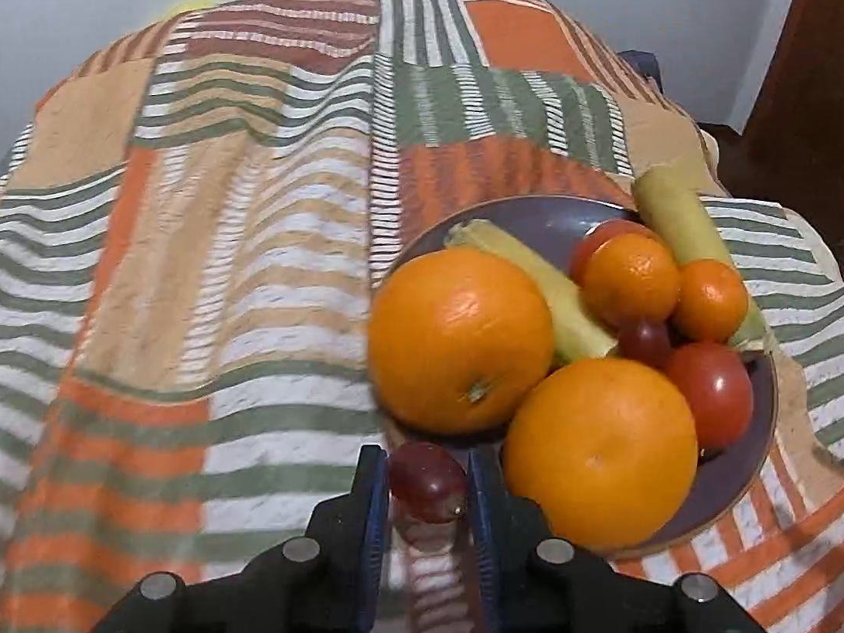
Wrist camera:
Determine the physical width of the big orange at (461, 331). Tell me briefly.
About 6.1cm.
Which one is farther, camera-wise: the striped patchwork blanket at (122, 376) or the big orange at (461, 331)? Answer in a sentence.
The striped patchwork blanket is the more distant one.
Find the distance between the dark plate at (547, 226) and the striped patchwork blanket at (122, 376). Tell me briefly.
Roughly 22.7cm in a straight line.
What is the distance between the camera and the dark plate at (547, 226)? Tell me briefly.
Somewhere near 24.7cm.
